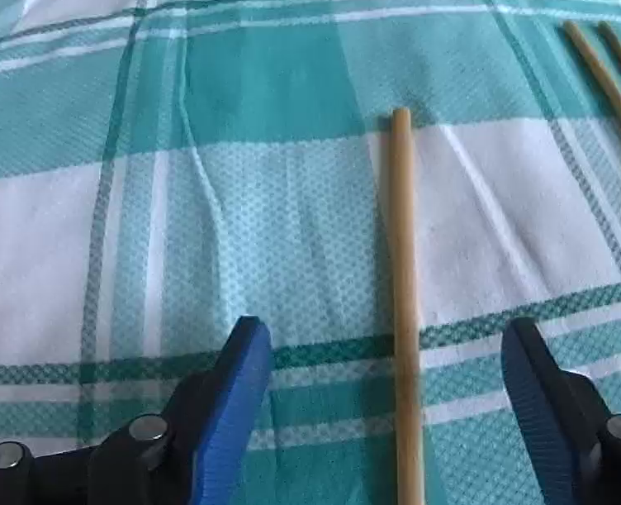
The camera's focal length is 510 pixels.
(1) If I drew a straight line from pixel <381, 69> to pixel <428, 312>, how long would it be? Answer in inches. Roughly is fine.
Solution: Around 4 in.
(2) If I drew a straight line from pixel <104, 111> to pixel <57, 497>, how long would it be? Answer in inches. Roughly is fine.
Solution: Around 6 in.
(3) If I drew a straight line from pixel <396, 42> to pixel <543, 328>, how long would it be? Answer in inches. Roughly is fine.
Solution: Around 5 in.
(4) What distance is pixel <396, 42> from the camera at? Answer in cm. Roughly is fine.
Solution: Around 21 cm.
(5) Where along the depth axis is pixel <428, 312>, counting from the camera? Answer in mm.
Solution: Around 146 mm.
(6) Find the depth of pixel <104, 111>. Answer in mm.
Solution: Around 190 mm.
